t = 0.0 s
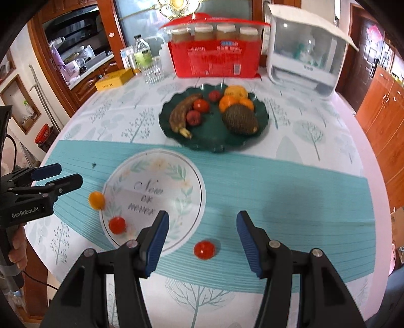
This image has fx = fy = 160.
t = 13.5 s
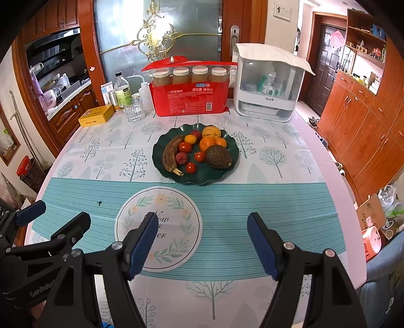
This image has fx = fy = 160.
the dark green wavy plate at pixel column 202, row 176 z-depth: 14.8 inches
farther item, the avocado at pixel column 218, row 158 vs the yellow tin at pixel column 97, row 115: the yellow tin
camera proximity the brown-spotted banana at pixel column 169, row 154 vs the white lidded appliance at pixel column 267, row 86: the brown-spotted banana
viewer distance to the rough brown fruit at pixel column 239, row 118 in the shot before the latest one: 10.0 inches
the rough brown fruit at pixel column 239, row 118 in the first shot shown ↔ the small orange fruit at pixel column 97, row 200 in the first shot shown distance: 11.4 inches
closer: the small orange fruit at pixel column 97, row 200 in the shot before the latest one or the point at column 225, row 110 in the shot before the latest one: the small orange fruit at pixel column 97, row 200 in the shot before the latest one
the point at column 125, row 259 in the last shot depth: 2.6 inches
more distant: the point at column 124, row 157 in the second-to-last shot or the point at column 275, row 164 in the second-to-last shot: the point at column 124, row 157 in the second-to-last shot
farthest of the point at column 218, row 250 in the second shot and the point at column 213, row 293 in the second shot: the point at column 218, row 250 in the second shot
